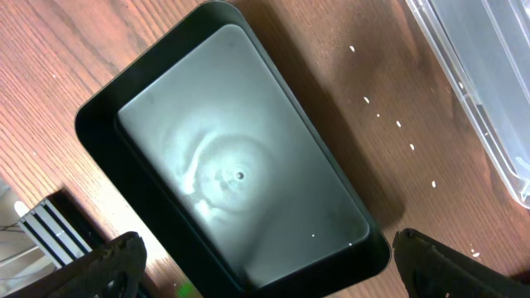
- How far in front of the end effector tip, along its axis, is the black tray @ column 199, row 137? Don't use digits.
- seven inches
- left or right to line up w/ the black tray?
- left
